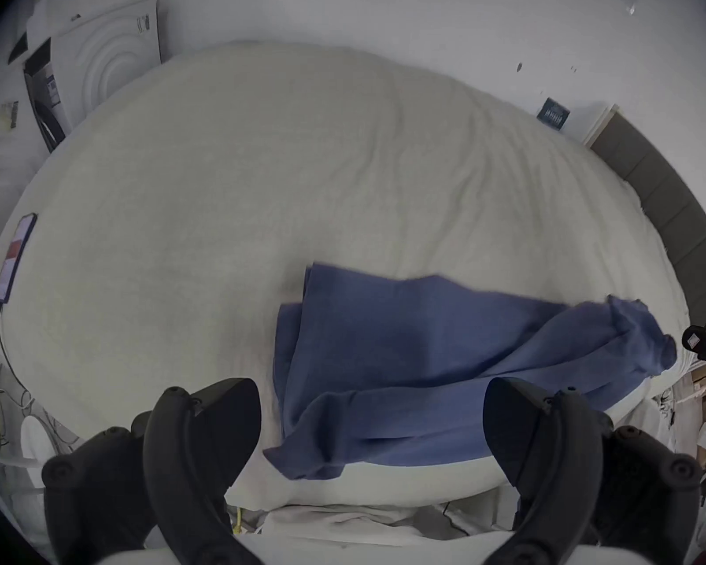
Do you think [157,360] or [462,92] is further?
[462,92]

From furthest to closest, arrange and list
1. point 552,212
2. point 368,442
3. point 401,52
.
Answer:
point 401,52 → point 552,212 → point 368,442

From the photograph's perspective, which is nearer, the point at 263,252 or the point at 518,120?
the point at 263,252

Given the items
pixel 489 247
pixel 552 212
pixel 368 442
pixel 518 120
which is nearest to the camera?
pixel 368 442

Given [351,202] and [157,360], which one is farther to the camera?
[351,202]

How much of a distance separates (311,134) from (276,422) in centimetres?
35.1

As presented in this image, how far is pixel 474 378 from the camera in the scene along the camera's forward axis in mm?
193

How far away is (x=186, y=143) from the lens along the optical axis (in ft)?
0.910

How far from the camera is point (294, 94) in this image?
37.8cm

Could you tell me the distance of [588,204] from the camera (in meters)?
0.418

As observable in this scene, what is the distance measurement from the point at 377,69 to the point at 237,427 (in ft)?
2.714

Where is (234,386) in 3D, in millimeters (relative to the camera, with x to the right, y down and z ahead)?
(-44, 38, 81)

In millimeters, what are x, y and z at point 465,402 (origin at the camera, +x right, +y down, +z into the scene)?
(89, 99, 176)

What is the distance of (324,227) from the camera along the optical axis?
244 millimetres

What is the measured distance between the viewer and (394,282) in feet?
0.745

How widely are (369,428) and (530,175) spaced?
1.719 ft

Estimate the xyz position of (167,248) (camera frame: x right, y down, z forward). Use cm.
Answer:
(-18.7, -3.2, 20.7)

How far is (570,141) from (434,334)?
122.3 cm

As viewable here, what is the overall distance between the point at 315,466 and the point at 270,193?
0.845 feet

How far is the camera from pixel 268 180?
262mm

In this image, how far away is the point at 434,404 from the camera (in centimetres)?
17.3

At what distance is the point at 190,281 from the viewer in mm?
198

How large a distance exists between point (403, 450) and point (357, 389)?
6.4 centimetres
